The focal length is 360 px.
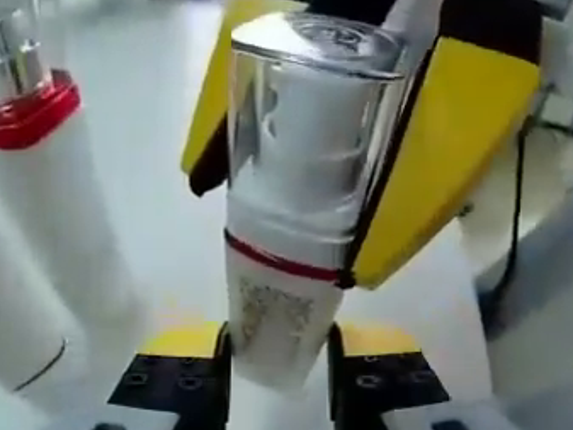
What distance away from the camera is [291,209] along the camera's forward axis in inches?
2.49

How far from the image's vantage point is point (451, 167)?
0.178ft

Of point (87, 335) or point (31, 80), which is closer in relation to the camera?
point (31, 80)

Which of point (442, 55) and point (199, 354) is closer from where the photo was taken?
point (442, 55)

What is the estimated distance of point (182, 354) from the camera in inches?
3.64

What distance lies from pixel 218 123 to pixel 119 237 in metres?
0.181

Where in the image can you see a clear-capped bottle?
(300,201)

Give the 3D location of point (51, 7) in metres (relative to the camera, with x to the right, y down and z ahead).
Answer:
(-0.670, -0.571, 0.737)

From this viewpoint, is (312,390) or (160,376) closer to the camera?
(160,376)

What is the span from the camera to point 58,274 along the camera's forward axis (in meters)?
0.125

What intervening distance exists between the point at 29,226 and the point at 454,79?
131 mm

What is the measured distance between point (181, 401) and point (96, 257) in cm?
9.1

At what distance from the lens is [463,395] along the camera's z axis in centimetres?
16.2

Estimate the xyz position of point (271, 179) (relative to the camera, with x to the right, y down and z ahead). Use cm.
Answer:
(-0.3, -0.6, 6.2)

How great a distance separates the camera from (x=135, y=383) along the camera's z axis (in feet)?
0.254

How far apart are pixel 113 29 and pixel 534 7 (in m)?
0.692

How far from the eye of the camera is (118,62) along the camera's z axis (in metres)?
0.434

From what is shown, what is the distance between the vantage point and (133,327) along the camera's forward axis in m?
0.178
